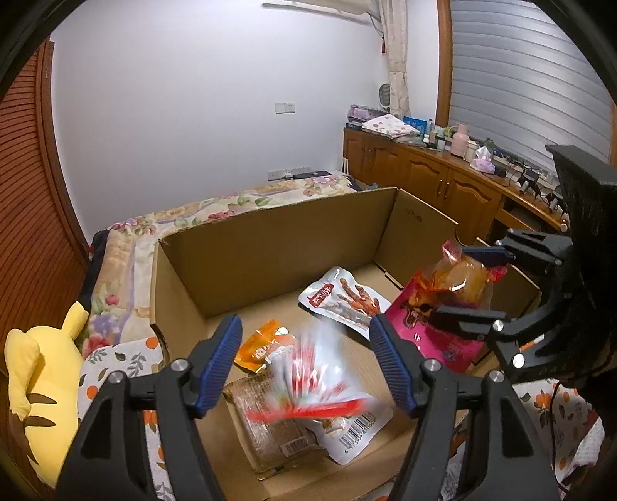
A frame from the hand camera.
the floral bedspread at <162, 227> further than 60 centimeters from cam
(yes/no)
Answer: Yes.
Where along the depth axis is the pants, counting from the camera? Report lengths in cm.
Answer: I can't find the pants in this picture.
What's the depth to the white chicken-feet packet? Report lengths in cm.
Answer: Around 28.2 centimeters.
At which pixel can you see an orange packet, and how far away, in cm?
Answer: <262, 347>, 22.9 centimeters
